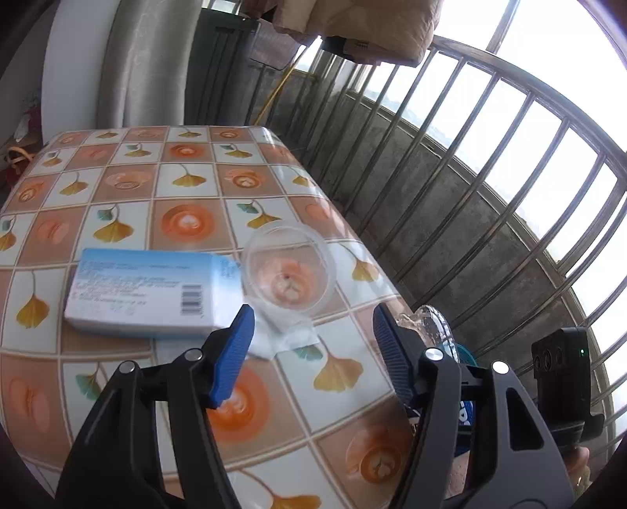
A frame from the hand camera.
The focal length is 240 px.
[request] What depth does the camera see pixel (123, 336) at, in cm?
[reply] ~13.7 cm.
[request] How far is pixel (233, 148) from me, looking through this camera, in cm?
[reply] ~42.5 cm.
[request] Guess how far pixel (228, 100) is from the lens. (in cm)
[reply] ~75.5 cm.
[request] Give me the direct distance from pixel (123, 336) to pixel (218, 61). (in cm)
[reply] ~89.2 cm.
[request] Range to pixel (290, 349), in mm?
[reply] ~197 mm.
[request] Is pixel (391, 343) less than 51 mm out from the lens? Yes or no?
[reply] No.
